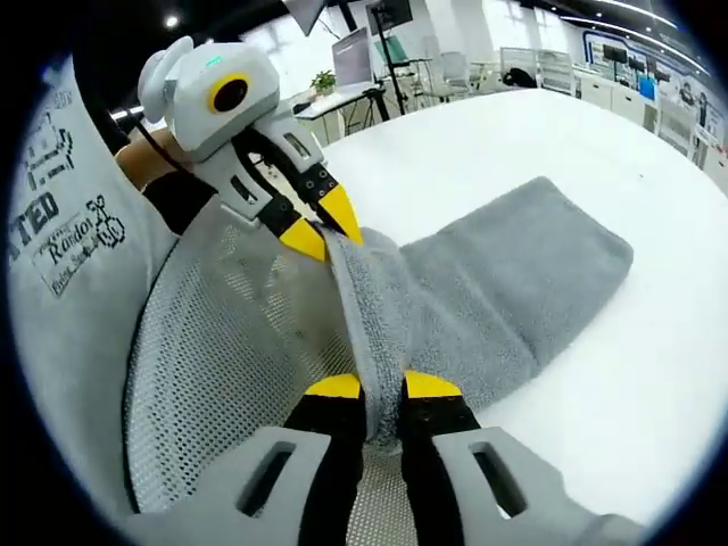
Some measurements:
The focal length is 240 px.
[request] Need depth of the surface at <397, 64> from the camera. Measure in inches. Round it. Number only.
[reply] 55
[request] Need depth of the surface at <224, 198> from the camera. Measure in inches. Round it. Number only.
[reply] 5
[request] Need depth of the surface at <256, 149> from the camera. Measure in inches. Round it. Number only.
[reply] 6
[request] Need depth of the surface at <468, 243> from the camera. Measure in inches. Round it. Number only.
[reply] 9
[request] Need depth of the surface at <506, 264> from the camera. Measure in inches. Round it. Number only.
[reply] 8
